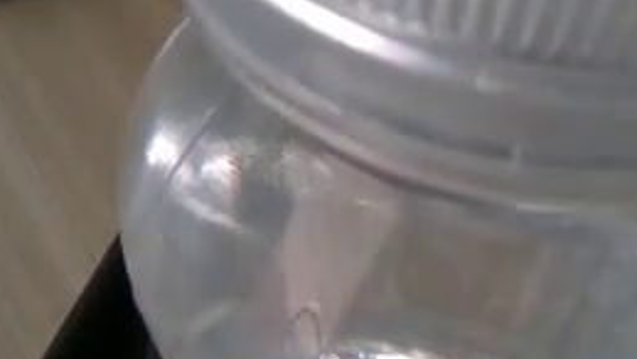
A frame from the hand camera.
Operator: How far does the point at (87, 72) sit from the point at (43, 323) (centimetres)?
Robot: about 16.3 centimetres
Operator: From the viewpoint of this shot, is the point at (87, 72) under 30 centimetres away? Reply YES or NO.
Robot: NO
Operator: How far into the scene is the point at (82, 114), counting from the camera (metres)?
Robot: about 0.477 metres
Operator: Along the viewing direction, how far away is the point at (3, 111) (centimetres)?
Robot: about 46.0 centimetres
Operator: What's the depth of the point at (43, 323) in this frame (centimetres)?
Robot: about 40.7 centimetres
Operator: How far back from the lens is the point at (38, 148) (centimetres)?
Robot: about 45.6 centimetres
